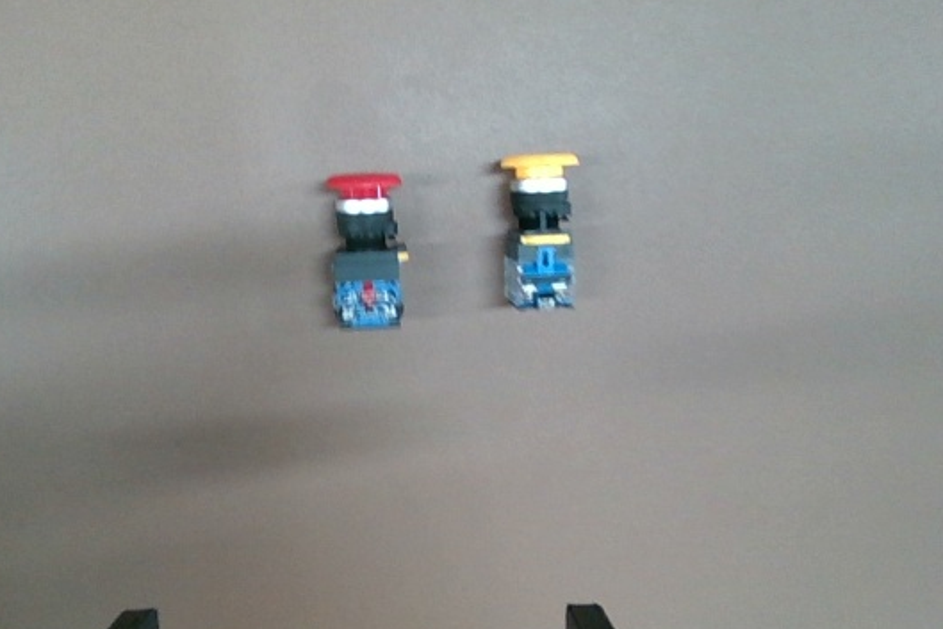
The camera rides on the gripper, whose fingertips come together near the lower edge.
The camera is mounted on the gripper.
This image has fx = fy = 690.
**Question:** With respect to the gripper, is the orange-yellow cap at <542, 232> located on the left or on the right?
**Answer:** right

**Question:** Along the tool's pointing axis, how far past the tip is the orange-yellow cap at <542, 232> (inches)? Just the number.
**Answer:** 7.7

